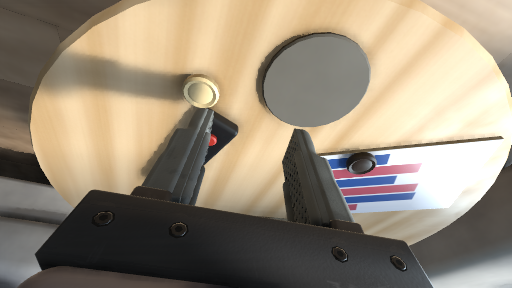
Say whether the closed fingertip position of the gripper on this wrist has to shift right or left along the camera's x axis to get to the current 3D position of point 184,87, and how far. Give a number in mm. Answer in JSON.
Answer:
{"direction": "left", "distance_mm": 56}

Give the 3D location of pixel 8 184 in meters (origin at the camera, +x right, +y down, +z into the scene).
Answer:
(-0.805, 0.132, 0.759)

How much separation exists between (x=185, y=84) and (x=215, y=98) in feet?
0.089

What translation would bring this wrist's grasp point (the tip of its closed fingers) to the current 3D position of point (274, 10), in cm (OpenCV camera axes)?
(1.7, -8.8, 0.7)

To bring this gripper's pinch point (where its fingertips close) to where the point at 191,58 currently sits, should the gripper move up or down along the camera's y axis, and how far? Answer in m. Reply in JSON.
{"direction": "up", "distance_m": 0.065}

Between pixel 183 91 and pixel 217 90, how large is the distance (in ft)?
0.096

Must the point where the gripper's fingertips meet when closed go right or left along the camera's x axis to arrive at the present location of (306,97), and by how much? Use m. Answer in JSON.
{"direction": "right", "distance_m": 0.048}

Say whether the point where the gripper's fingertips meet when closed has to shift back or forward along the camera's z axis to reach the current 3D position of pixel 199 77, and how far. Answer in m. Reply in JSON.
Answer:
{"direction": "forward", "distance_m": 0.038}

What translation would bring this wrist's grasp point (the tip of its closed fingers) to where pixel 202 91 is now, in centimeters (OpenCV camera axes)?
(-4.2, -4.1, 4.6)

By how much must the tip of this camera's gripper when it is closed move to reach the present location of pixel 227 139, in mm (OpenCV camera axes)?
(-24, 0, 78)

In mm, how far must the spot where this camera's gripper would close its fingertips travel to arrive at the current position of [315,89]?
82

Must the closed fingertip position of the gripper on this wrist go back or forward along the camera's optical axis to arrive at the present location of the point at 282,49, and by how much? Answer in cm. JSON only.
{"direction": "forward", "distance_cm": 2.2}

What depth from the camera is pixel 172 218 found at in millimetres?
60

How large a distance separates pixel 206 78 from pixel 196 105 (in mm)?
29

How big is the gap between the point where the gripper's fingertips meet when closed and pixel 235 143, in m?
0.105

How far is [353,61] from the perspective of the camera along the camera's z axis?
179 millimetres

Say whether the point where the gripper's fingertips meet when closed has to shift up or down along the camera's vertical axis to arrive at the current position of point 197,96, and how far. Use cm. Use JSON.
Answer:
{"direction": "up", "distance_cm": 3.7}

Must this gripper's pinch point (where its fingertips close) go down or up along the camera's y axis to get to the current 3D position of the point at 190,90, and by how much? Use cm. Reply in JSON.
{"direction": "up", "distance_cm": 4.2}

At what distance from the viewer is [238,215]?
0.066 metres

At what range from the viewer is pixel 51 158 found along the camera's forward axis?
0.286m
